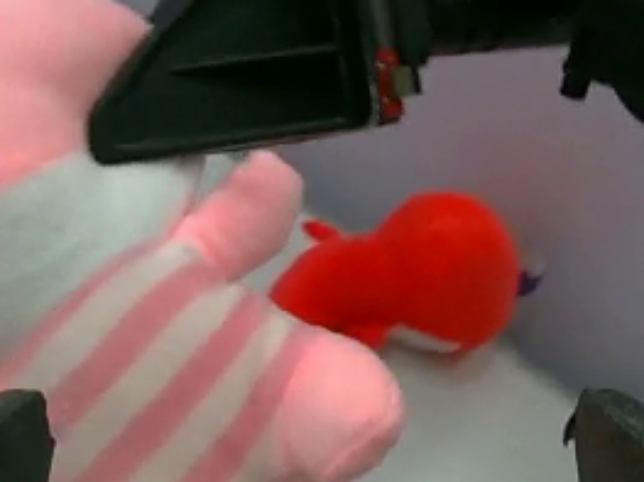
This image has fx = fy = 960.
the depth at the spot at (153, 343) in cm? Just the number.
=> 23.8
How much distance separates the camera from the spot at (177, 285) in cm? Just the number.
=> 24.5
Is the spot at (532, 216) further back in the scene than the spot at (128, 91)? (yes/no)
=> Yes
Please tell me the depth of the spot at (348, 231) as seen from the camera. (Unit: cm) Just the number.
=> 77.5
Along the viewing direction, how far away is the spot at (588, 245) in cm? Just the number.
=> 70.8
